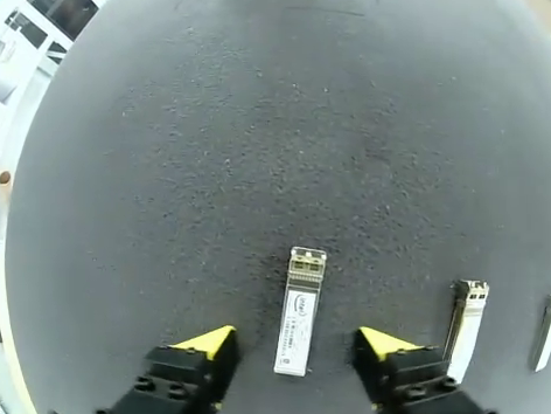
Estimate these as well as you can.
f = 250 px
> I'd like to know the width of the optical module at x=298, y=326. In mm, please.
13 millimeters
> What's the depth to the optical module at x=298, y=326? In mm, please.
97 millimeters
